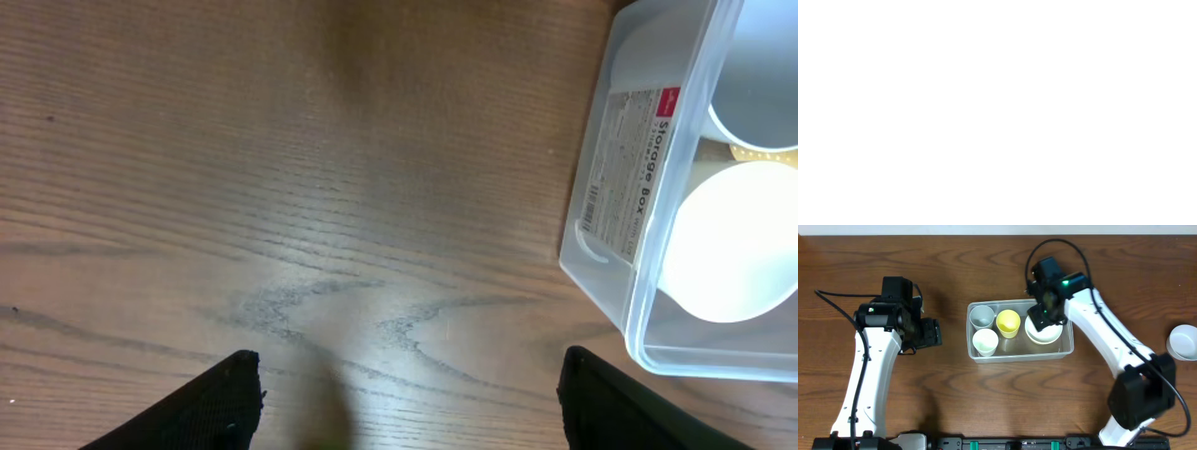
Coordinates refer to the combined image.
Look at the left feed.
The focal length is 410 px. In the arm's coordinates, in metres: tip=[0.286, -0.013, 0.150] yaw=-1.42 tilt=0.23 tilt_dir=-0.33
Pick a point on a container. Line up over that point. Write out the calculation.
Container: at (617, 201)
Spot straight below the gripper: (371, 215)
Gap right in the image ≈ 0.123 m
Gap up in the image ≈ 0.018 m
Image right, in the arm's axes = (cos(yaw), sin(yaw)) = (cos(-1.42), sin(-1.42)) = (0.150, -0.989)
Image up, in the arm's axes = (-sin(yaw), cos(yaw)) = (0.989, 0.150)
Move = gap right × image right + gap up × image up = 0.123 × (0.150, -0.989) + 0.018 × (0.989, 0.150) = (0.036, -0.119) m
Target = tip + move = (0.286, -0.013) + (0.036, -0.119) = (0.322, -0.132) m
Distance to move = √(0.036² + (-0.119)²) = 0.124 m
Lined up to begin with (within 0.02 m)? 0.124 ≥ 0.02, so no
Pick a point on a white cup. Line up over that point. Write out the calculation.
White cup: at (736, 244)
Spot straight below the gripper: (371, 215)
Gap right in the image ≈ 0.162 m
Gap up in the image ≈ 0.005 m, ignoring height (the point only appears below the landing spot because of the viewpoint)
Image right, in the arm's axes = (cos(yaw), sin(yaw)) = (cos(-1.42), sin(-1.42)) = (0.150, -0.989)
Image up, in the arm's axes = (-sin(yaw), cos(yaw)) = (0.989, 0.150)
Move = gap right × image right + gap up × image up = 0.162 × (0.150, -0.989) + 0.005 × (0.989, 0.150) = (0.029, -0.159) m
Target = tip + move = (0.286, -0.013) + (0.029, -0.159) = (0.315, -0.172) m
Distance to move = √(0.029² + (-0.159)²) = 0.162 m
Lined up to begin with (within 0.02 m)? 0.162 ≥ 0.02, so no
